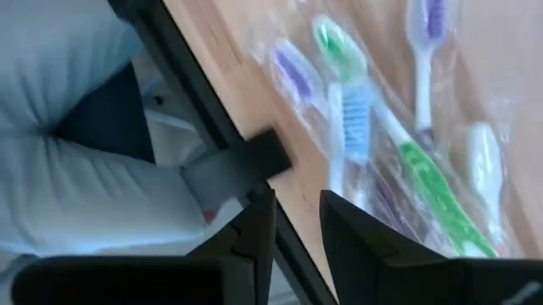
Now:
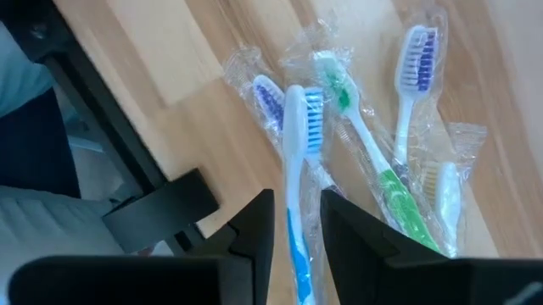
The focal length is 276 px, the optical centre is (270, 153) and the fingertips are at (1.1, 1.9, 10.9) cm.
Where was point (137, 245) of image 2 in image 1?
[210, 203]
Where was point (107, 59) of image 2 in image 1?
[186, 14]
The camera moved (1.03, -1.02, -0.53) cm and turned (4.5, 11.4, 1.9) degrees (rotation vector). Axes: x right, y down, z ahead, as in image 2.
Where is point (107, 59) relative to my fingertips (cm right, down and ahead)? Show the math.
In image 1: (186, 14)
Lens distortion: small
Without the rotation = (186, 14) rotated by (-4.5, -11.4, -1.9) degrees = (121, 34)
Parallax in y = 34 - 59 = -25 px
Pixels from centre = 34 - 153 = -119 px
Depth = (focal length · move down - pixels from centre · move ahead) / parallax = (276 · (-1.02) - (-119) · (-0.53)) / (-25) = (-281.52 - 63.07) / (-25) = -344.59 / (-25) = 13.8 cm
Right of the camera ≈ -8.3 cm
Down from the camera ≈ -4.7 cm
Offset = (right, down, depth) - fingertips = (-8.3, -4.7, 13.8) - (1.1, 1.9, 10.9) = (-9.4, -6.6, 2.9) cm
Between the fingers? no
